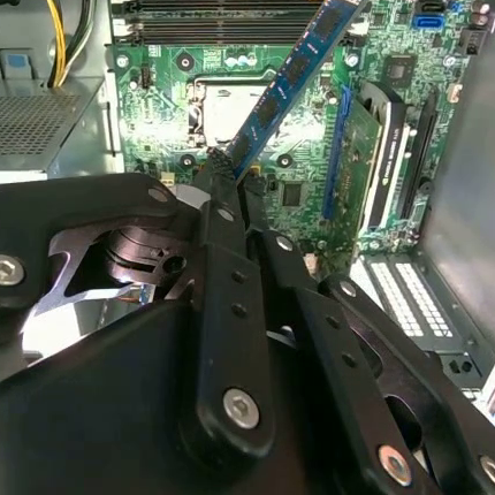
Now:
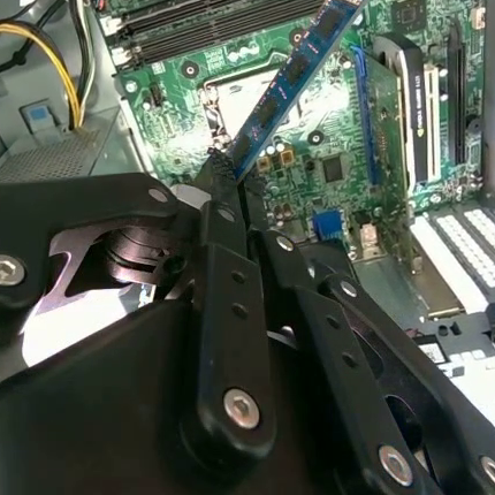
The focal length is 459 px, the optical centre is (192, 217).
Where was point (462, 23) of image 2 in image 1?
[439, 93]
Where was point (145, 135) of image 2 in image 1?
[123, 113]
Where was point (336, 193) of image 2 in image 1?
[289, 218]
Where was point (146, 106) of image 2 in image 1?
[133, 85]
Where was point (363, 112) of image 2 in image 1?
[334, 148]
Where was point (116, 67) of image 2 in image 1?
[113, 37]
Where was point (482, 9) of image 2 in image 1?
[459, 86]
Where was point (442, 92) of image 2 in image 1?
[407, 150]
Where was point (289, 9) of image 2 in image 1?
[295, 33]
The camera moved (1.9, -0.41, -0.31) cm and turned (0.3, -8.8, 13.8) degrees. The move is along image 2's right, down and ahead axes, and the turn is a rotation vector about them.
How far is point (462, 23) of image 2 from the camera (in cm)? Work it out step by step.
Same point in image 1: (439, 93)
Lens distortion: small
With the camera's turn undone = (439, 93) rotated by (-0.3, 8.8, -13.8) degrees = (496, 14)
Parallax in x = 496 − 462 = 34 px
Pixels from centre = 496 − 192 = 304 px
Depth = (focal length × move right − pixels from centre × move ahead) ÷ parallax = (459 × 1.9 − 304 × (-0.31)) ÷ 34 = (872.1 − (-94.24)) ÷ 34 = 966.34 ÷ 34 = 28.4 cm
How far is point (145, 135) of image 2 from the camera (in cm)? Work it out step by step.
Same point in image 1: (123, 113)
Lens distortion: small
With the camera's turn undone = (123, 113) rotated by (-0.3, 8.8, -13.8) degrees = (171, 128)
Parallax in x = 171 − 145 = 26 px
Pixels from centre = 171 − 192 = -21 px
Depth = (focal length × move right − pixels from centre × move ahead) ÷ parallax = (459 × 1.9 − (-21) × (-0.31)) ÷ 26 = (872.1 − 6.51) ÷ 26 = 865.59 ÷ 26 = 33.3 cm
